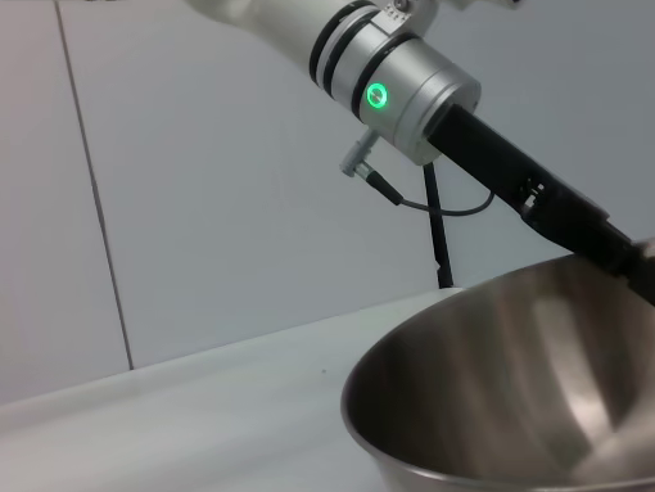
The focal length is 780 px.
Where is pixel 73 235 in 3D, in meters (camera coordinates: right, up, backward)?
(-0.264, 0.011, -0.822)

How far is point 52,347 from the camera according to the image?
2.682ft

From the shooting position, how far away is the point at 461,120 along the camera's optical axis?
1.359 feet

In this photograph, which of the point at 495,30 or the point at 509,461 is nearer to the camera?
the point at 509,461

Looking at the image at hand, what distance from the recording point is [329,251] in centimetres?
94.3

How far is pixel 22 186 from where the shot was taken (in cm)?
79.9

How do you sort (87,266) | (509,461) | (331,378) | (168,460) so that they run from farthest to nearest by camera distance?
1. (87,266)
2. (331,378)
3. (168,460)
4. (509,461)

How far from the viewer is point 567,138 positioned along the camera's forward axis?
0.760 metres

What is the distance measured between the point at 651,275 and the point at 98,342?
1.983ft

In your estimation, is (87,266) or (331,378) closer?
(331,378)

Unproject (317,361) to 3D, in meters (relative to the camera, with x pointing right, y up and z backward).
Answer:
(-0.009, -0.113, -0.761)

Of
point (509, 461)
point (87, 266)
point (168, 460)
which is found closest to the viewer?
point (509, 461)

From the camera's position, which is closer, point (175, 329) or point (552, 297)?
point (552, 297)

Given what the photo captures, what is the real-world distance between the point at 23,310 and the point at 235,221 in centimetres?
24.0

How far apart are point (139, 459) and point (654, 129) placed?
497 millimetres

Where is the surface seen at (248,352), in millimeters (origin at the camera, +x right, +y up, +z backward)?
(-85, -115, -843)

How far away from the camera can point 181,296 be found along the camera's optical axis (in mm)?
870

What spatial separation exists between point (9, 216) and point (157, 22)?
0.254 metres

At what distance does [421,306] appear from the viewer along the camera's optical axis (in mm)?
929

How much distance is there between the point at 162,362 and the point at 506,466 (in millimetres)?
537

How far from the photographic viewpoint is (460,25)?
871 millimetres

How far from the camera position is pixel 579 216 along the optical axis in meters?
0.407

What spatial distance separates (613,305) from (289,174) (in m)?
0.540
